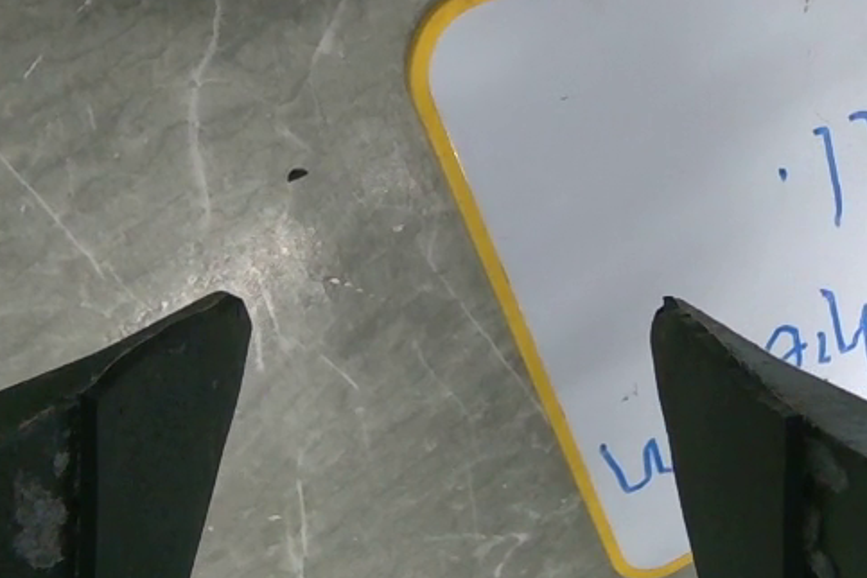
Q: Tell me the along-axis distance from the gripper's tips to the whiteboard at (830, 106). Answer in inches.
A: 5.2
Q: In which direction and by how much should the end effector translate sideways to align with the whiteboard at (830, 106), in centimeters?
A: right: 13.5
